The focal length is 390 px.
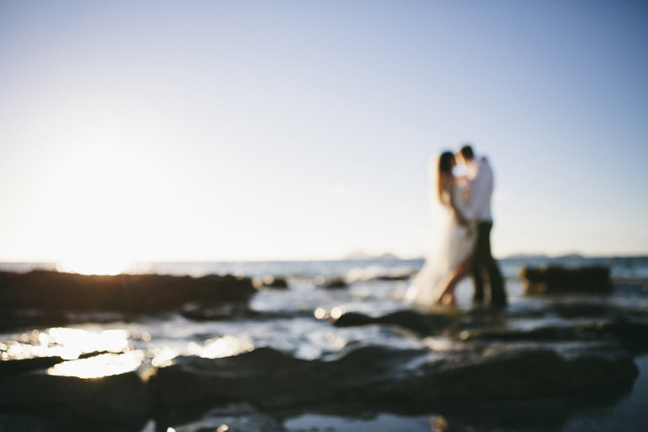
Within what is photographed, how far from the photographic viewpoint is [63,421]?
1.45m

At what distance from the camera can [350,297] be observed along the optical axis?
855 cm

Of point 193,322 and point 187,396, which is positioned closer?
point 187,396

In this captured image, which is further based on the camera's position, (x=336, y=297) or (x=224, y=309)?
(x=336, y=297)

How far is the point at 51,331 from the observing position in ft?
10.7

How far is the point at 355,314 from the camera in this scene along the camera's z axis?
13.0ft

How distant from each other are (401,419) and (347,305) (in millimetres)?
4806

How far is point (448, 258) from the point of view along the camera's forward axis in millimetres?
6008

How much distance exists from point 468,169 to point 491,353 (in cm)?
419

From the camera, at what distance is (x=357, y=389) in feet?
6.01

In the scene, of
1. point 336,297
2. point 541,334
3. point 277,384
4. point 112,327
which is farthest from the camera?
point 336,297

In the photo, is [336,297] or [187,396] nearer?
[187,396]

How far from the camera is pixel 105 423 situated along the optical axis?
1.49 meters

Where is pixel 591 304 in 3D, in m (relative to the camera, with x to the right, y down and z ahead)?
(3.49, 1.15, 5.08)

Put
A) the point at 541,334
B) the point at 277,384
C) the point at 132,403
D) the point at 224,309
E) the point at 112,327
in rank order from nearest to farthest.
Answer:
the point at 132,403 → the point at 277,384 → the point at 541,334 → the point at 112,327 → the point at 224,309

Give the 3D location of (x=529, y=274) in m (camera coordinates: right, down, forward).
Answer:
(5.77, 1.65, 10.90)

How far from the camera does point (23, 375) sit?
1.61 metres

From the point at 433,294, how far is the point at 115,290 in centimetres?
527

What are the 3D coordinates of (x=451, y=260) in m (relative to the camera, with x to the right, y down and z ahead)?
(1.96, 0.68, 5.95)

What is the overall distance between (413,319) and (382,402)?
2187mm

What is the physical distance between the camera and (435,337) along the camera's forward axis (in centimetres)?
305

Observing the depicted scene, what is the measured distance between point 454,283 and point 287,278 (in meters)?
20.7

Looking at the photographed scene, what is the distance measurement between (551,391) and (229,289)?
770 centimetres
